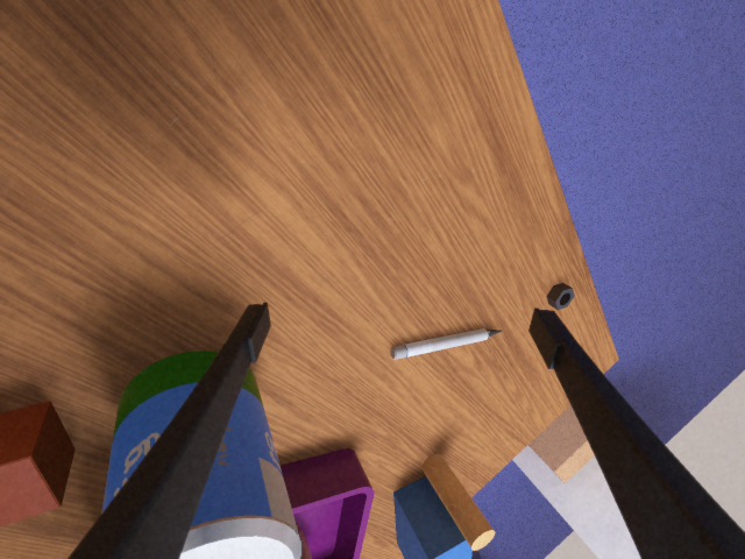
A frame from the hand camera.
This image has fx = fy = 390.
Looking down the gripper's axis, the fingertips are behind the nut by sixteen centimetres.
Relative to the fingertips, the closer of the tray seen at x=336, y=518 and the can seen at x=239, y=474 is the can.
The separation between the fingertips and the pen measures sixteen centimetres.
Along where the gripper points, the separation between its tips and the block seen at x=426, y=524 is seven centimetres.
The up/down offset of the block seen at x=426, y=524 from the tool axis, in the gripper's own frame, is twenty-seven centimetres down.
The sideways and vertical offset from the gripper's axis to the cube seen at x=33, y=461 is sixteen centimetres left and seven centimetres down.
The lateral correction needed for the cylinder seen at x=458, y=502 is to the right.
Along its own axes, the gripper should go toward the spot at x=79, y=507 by eighteen centimetres left and fifteen centimetres down.
